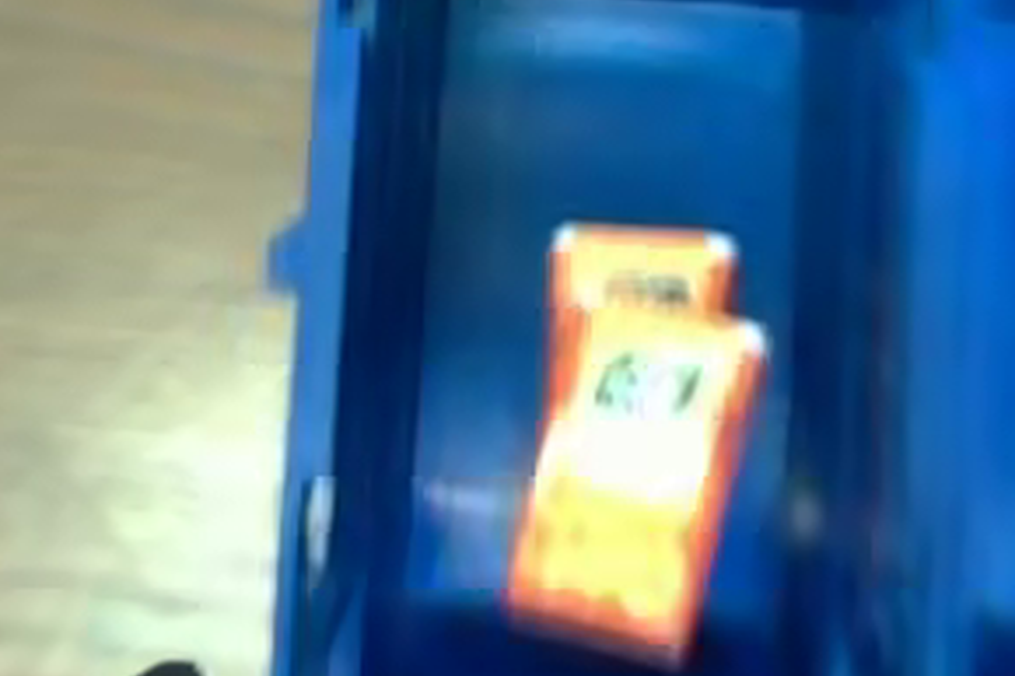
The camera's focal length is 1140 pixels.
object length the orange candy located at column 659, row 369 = 2.4 inches
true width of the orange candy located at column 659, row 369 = 1.3 inches
